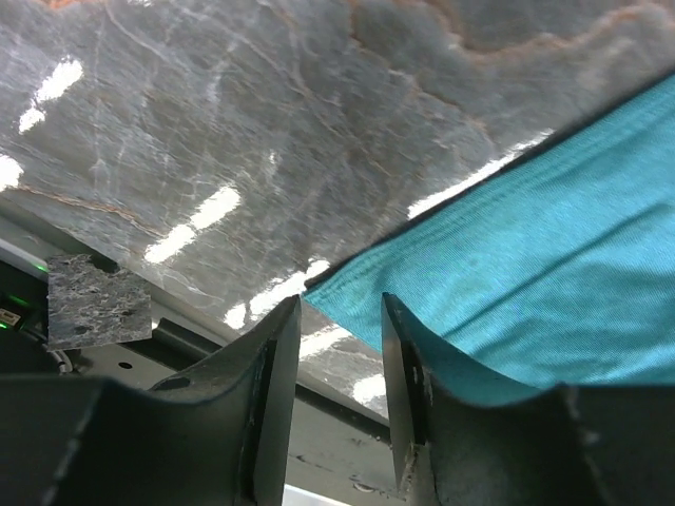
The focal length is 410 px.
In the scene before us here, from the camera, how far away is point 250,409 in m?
0.071

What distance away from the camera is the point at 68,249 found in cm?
15.5

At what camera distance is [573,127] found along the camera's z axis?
10.8cm

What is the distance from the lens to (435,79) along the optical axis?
3.94 inches

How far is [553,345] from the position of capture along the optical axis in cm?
18.4

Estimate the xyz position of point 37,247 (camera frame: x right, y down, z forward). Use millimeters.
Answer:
(-113, -3, 151)

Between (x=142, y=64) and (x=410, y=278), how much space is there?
10.7 cm

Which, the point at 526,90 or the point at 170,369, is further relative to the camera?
the point at 170,369

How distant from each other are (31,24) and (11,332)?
10.9 cm

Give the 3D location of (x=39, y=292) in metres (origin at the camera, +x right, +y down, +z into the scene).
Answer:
(-0.117, 0.015, 0.158)

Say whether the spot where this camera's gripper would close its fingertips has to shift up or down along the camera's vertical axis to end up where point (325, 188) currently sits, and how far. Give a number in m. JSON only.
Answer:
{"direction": "up", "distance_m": 0.039}

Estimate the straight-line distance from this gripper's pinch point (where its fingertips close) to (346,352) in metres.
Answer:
0.052

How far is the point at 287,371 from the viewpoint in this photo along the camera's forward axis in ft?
0.366

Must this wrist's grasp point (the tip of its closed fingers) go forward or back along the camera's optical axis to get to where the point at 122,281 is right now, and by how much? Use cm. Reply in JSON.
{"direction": "forward", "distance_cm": 2.0}

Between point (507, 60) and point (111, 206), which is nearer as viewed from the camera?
point (507, 60)

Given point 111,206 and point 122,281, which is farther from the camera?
point 122,281

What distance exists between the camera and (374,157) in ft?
0.383

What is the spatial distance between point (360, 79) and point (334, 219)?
0.046 m

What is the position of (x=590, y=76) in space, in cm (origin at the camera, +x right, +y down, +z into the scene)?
(5.9, -4.3, 9.8)

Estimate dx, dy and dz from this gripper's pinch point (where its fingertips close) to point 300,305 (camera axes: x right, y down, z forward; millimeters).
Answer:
(-15, 0, 7)

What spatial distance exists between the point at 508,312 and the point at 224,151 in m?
0.124

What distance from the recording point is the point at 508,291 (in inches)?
6.18

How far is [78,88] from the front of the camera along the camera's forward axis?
0.104 metres

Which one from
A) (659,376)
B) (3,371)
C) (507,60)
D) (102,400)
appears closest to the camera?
(102,400)

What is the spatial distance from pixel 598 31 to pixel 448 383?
0.275 ft

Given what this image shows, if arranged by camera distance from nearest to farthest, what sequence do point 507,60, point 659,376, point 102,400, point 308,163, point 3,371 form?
point 102,400 < point 507,60 < point 308,163 < point 3,371 < point 659,376

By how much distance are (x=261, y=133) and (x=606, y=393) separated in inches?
3.97
